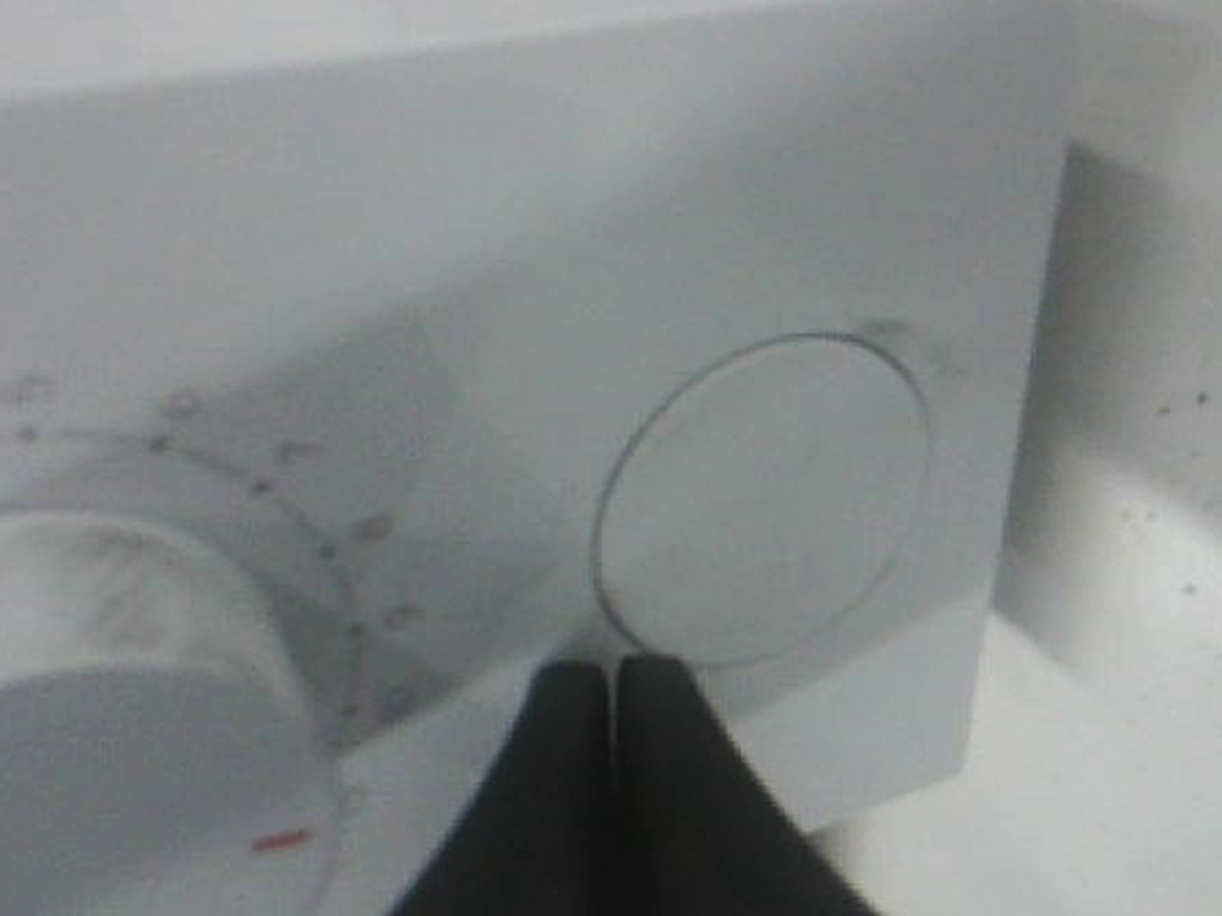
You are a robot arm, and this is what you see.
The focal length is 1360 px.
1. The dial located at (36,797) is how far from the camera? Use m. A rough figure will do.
0.08 meters.
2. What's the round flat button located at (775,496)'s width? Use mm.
34 millimeters.
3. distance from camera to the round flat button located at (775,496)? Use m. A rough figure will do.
0.12 meters.
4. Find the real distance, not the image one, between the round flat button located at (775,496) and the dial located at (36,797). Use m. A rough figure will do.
0.07 meters.
